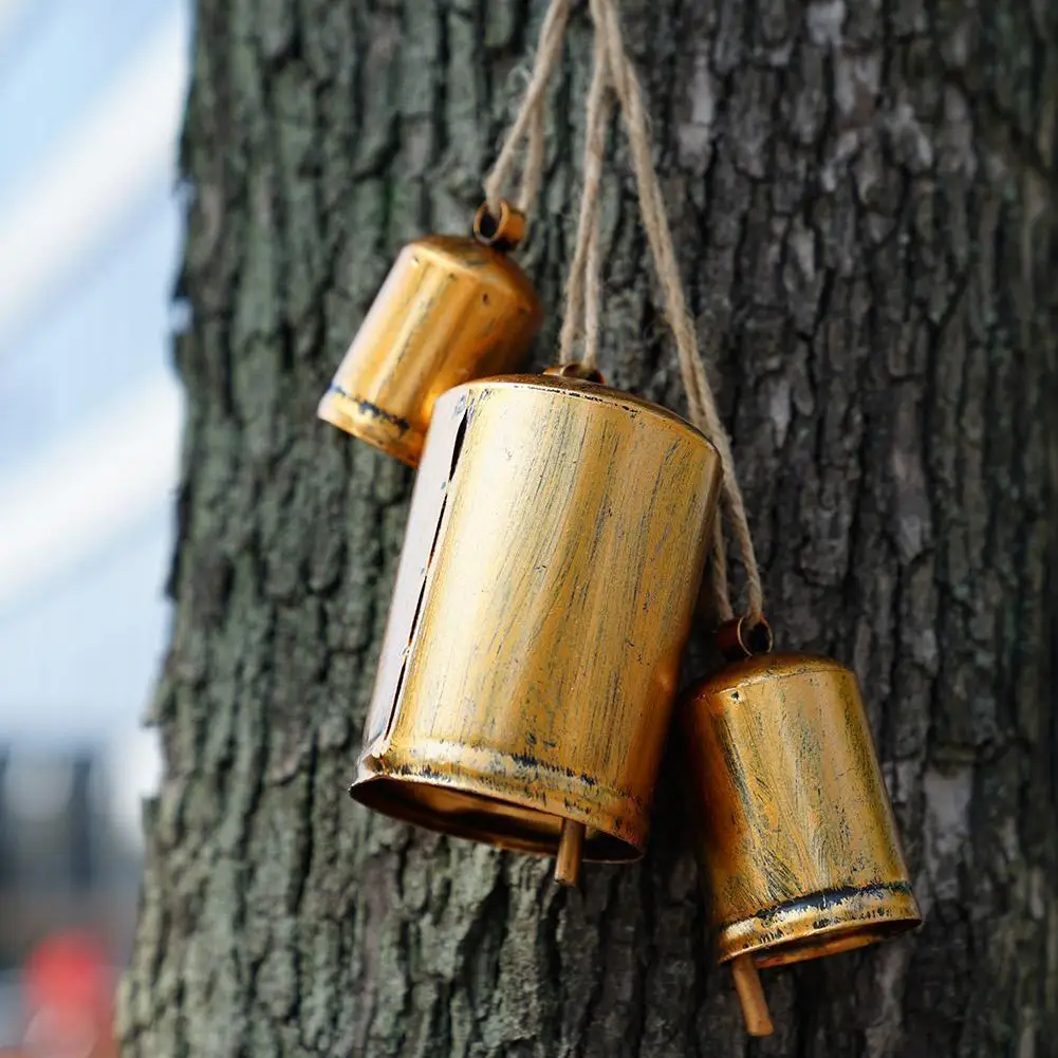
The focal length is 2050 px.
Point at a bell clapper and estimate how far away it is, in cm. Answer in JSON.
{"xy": [752, 996], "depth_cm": 57.4}
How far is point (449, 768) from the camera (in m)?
0.54
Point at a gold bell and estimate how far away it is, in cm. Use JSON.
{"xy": [541, 617], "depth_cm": 54.7}
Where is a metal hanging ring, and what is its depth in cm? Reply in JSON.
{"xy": [578, 372], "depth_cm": 58.6}
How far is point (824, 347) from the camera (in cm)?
67.3
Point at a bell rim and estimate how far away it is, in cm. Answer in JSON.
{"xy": [481, 794], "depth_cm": 55.0}
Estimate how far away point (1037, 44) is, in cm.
72.8
